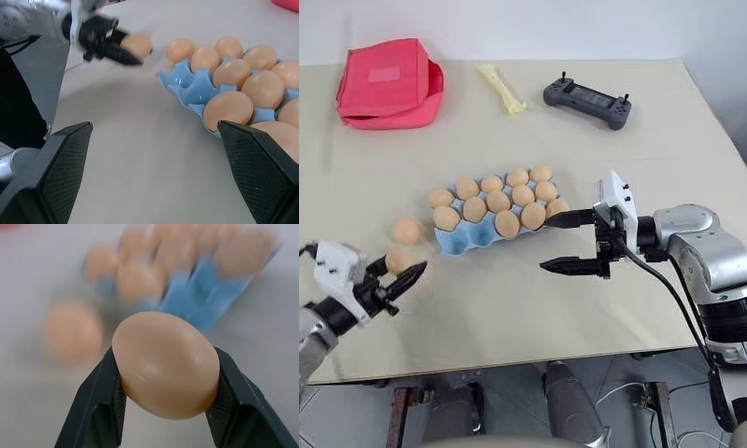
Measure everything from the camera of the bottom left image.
Q: The tan egg near <166, 363> is how far from the camera?
A: 6.5 cm.
Q: Guess how far the surface at <151, 288> is from the lens.
A: 16.5 cm.
Q: What is the distance between the camera and the surface at <212, 322>?
A: 16.4 cm.
Q: Judging from the image, how far is the surface at <167, 375> from the tan egg near <166, 363>?
A: 0.4 cm.
